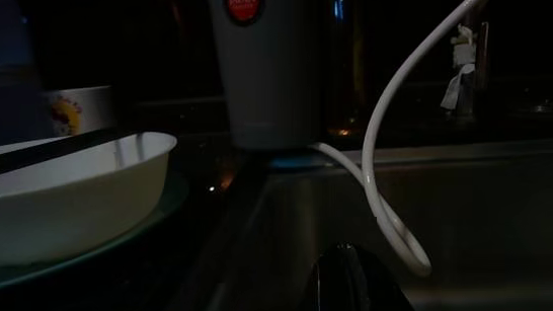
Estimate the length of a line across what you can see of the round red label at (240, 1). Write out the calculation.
Actual span ≈ 3.5 cm
Edges: (227, 1), (260, 1)
Span in the image = 260 - 227 = 33 px
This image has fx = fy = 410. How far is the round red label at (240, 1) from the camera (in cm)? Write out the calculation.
Distance = focal length × actual span / span in the image = 410 × 3.5 / 33 = 43.5 cm
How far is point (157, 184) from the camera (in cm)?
23.6
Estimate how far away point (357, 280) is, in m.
0.087
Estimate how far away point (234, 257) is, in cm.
29.4
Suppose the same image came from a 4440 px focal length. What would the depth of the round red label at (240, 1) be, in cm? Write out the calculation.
Distance = focal length × actual span / span in the image = 4440 × 3.5 / 33 = 470.9 cm
